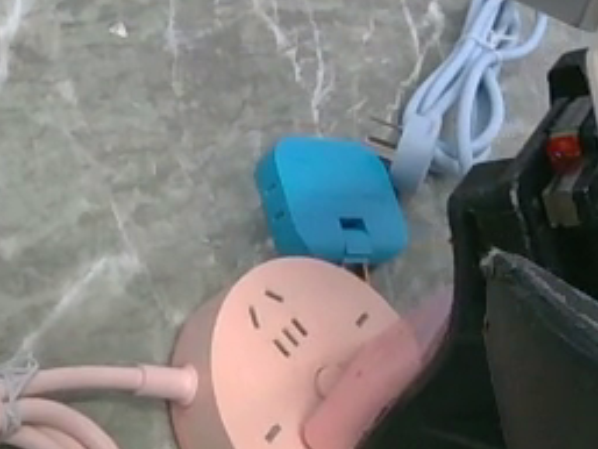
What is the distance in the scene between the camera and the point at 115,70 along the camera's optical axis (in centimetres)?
37.2

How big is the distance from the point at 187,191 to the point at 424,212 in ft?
0.452

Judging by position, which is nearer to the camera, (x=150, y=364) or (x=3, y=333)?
(x=3, y=333)

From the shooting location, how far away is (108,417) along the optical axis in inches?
11.93

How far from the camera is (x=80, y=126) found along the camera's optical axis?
0.348 m

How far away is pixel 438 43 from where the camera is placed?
0.534 metres

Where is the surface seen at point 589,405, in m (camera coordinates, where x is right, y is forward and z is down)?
(0.032, 0.103, 0.020)

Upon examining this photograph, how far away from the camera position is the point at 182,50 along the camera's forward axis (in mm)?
402

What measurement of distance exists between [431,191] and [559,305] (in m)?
0.347

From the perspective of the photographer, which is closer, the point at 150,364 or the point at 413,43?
the point at 150,364

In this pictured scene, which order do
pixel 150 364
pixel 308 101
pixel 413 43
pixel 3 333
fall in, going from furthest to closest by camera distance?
pixel 413 43
pixel 308 101
pixel 150 364
pixel 3 333

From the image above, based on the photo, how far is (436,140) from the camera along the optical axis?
42.8 centimetres

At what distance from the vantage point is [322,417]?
0.306 m

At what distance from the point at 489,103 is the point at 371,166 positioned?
0.336ft

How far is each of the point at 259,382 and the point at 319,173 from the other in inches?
4.52

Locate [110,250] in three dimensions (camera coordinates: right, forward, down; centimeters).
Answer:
(-6.9, 33.2, 0.9)

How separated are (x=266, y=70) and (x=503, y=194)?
9.68 inches

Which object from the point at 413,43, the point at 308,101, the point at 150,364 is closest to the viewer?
the point at 150,364

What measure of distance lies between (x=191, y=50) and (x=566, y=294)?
30.8 cm

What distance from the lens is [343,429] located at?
0.299 metres

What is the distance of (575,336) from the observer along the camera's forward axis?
108 mm

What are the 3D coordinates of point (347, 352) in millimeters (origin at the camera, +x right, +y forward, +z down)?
(18, 338, 46)
